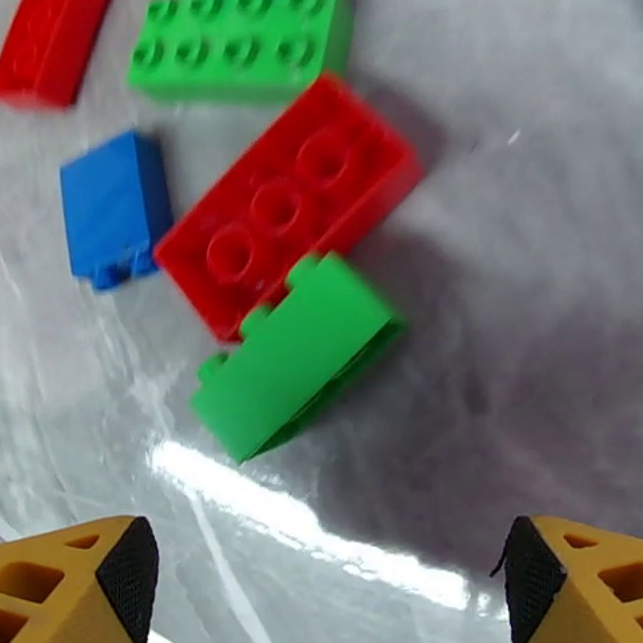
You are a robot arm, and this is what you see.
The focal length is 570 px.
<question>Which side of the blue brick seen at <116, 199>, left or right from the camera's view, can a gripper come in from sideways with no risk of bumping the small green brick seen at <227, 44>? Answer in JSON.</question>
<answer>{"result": "left"}</answer>
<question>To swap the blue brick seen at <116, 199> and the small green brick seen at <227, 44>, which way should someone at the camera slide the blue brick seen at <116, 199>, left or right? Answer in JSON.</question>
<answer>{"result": "right"}</answer>
